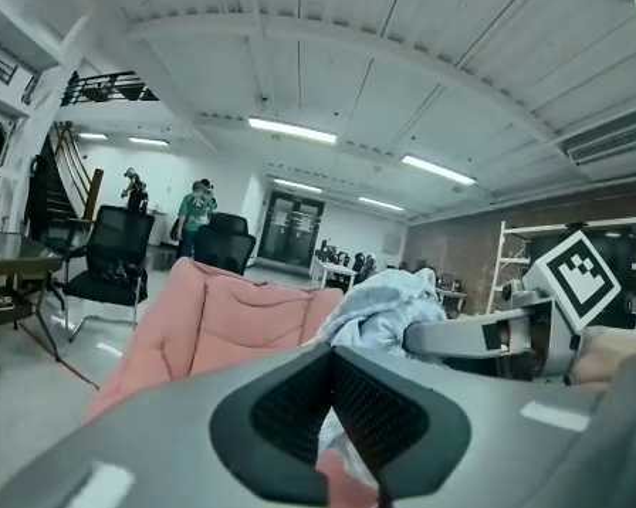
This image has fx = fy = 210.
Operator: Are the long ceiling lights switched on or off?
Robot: The ceiling lights are switched on.
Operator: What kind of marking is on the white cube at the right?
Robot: A black-and-white square marker pattern
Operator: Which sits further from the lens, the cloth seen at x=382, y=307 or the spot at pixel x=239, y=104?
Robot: the spot at pixel x=239, y=104
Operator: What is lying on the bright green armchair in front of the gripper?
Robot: The armchair is pink, not bright green, and a light blue cloth is lying on it.
